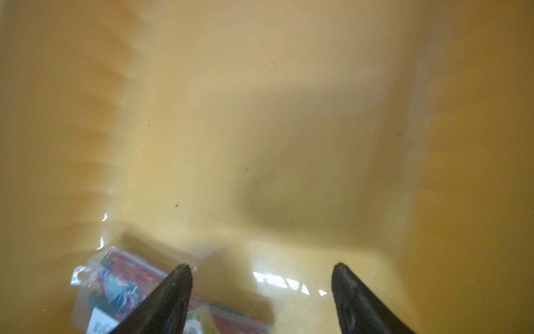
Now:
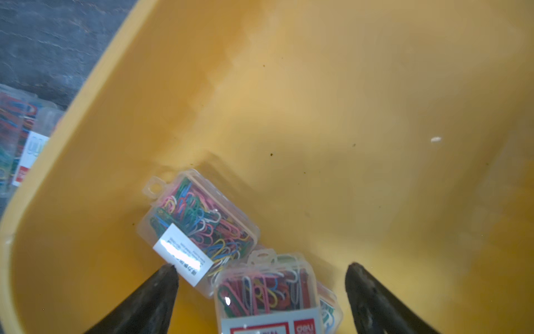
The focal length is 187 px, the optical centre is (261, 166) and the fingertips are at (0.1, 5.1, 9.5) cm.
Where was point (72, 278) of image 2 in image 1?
out of view
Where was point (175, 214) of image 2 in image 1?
[102, 296]
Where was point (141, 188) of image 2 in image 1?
[69, 281]
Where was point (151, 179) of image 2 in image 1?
[75, 268]
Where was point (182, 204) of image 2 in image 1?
[105, 284]
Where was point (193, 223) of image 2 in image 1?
[117, 300]
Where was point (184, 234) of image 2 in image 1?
[106, 314]
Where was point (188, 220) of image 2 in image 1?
[112, 298]
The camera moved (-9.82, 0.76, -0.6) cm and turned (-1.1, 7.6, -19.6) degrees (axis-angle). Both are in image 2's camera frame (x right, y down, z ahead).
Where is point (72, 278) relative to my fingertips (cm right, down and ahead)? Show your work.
Same point in image 1: out of view, so can't triangulate
Depth ≈ 9.4 cm
Right of the camera ≈ -9.5 cm
Down from the camera ≈ 5.3 cm
From the fingertips = (right, down, depth) − fingertips = (-9.5, 5.3, 9.4) − (0.1, 5.1, 9.5) = (-9.6, 0.2, -0.1) cm
Between the fingers? no
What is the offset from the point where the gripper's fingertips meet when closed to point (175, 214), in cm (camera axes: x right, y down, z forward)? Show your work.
Same point in image 1: (102, 296)
Lens distortion: small
With the camera's turn undone = (102, 296) rotated by (1.1, -7.6, 19.6) degrees = (15, 237)
Disparity in x = 15 − 175 = -160 px
Pixels from centre = 15 − 261 = -246 px
Depth = (focal length × move right − pixels from centre × move ahead) / disparity = (187 × (-9.82) − (-246) × (-0.6)) / (-160) = (-1836.34 − 147.6) / (-160) = -1983.94 / (-160) = 12.4 cm
Right of the camera ≈ -5.7 cm
Down from the camera ≈ 3.0 cm
From the fingertips = (right, down, depth) − fingertips = (-5.7, 3.0, 12.4) − (0.1, 5.1, 9.5) = (-5.8, -2.1, 2.9) cm
Between the fingers? no
